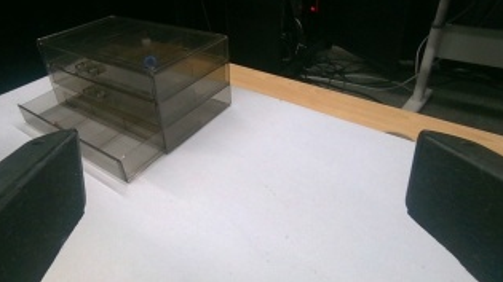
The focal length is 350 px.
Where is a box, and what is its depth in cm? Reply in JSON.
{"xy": [136, 75], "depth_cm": 37.4}
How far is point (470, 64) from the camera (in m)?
1.948
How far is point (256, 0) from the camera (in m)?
1.783
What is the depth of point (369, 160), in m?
0.378
